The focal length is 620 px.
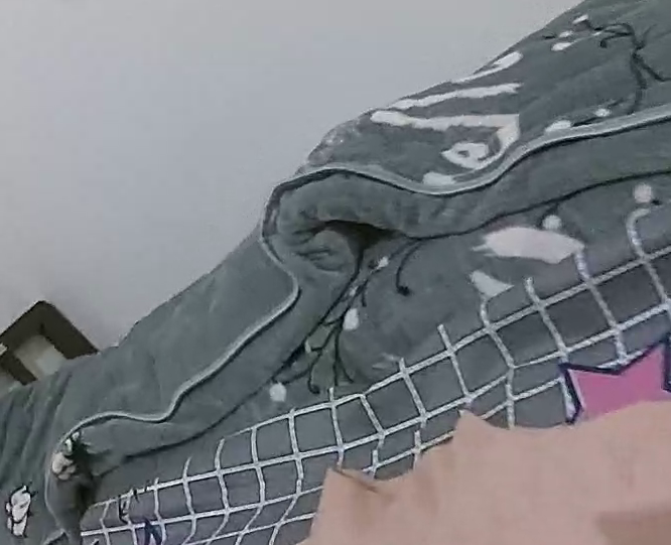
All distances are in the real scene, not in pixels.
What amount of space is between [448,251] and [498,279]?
0.051m

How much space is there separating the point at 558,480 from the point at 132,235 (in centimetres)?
97.8

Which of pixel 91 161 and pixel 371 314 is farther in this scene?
pixel 91 161

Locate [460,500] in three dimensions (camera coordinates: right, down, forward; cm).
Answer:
(7.7, 13.2, 34.7)

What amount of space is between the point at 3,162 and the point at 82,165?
21.4cm

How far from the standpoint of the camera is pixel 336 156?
1.869ft

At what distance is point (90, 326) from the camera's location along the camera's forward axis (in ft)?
4.257

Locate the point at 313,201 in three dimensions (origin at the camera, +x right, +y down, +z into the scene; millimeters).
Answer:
(-18, -62, 542)

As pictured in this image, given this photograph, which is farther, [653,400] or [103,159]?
[103,159]

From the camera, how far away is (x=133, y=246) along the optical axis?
3.754ft

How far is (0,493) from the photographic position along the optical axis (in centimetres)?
78.8

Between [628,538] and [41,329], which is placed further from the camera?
[41,329]

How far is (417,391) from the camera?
487 millimetres

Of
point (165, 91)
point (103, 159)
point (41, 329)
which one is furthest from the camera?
point (41, 329)

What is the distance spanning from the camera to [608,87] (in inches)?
17.91

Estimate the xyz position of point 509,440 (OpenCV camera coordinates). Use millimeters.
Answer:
(108, 99, 363)

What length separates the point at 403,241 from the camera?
1.786 ft

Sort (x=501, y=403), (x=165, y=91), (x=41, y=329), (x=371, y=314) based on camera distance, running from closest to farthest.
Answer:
(x=501, y=403) < (x=371, y=314) < (x=165, y=91) < (x=41, y=329)

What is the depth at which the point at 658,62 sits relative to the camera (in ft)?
1.396

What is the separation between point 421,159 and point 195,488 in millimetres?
381

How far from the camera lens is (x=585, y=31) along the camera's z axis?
0.544 meters

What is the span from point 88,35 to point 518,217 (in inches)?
32.16

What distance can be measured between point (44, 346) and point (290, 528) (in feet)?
3.304
